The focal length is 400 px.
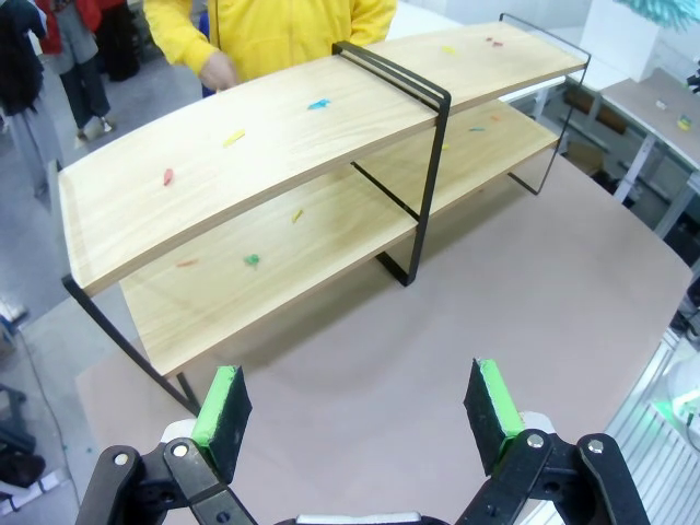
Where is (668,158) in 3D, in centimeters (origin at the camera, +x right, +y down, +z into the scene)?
(269.0, -92.9, 247.4)

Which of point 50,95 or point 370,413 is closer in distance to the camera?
point 370,413

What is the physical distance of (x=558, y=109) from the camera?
94.46 inches

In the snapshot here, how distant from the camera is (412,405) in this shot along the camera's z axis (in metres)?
0.560

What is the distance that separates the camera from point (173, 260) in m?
0.516

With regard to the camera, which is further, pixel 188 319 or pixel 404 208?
pixel 404 208

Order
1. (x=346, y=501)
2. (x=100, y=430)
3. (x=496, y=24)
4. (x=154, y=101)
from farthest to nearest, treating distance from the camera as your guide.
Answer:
(x=154, y=101)
(x=496, y=24)
(x=100, y=430)
(x=346, y=501)

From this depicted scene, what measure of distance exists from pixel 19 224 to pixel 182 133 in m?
2.491

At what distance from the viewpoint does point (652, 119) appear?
1.298 m

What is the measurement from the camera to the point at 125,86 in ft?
9.019

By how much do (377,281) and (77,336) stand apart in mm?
1566

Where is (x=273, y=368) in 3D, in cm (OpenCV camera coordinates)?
(-11.7, 15.4, 59.2)

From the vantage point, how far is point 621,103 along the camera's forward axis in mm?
1347

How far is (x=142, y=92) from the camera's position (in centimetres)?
266.9

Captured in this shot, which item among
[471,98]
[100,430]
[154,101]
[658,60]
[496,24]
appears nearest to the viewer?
[471,98]

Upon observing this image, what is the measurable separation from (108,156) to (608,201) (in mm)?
1013

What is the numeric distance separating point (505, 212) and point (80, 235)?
75.8cm

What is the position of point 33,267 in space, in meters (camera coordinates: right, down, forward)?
(-1.780, -0.005, 1.729)

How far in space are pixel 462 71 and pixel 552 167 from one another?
54.4 centimetres

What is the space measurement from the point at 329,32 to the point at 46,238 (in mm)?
2105

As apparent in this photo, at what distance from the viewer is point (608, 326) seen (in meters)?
0.629

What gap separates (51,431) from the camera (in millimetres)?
1237

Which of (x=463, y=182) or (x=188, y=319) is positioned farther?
(x=463, y=182)
